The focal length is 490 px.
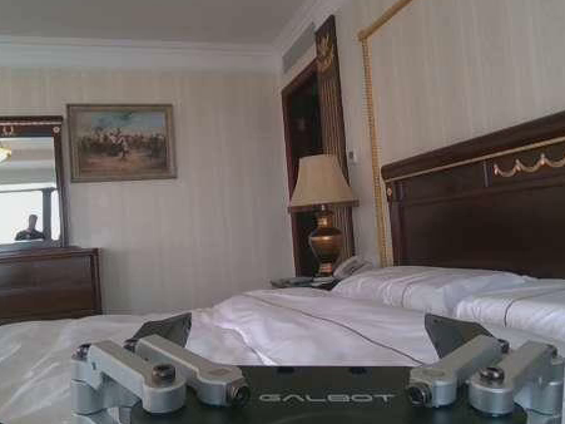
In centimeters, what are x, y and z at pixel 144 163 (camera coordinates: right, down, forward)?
(-108.1, -38.0, 386.3)

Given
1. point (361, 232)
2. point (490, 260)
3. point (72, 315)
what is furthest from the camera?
point (72, 315)

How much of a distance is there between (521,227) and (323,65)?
77.38 inches

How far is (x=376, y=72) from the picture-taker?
2668 millimetres

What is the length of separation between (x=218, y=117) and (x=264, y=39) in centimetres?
75.1

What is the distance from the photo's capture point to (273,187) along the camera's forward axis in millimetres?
4178

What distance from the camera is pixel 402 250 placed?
2435mm

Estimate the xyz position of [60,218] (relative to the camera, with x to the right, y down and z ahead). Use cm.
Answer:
(-163.2, 5.0, 361.6)

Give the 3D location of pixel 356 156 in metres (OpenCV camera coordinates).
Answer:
(0.448, -0.338, 2.967)

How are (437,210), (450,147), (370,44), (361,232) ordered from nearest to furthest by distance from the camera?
(450,147) < (437,210) < (370,44) < (361,232)

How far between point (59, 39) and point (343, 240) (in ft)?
8.572

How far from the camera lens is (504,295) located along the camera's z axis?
1.273 metres

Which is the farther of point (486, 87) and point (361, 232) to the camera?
point (361, 232)

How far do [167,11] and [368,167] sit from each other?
182.6 cm

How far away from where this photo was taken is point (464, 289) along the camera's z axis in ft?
5.184

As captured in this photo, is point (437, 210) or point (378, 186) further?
point (378, 186)

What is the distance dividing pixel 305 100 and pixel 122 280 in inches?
80.71

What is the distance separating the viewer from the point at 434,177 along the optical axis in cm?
216.1

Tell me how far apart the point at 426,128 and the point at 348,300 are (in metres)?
1.214

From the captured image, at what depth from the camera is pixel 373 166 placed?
274.1cm

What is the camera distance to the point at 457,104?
2035 mm

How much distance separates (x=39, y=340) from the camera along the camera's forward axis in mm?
1471

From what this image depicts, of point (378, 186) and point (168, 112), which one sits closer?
point (378, 186)
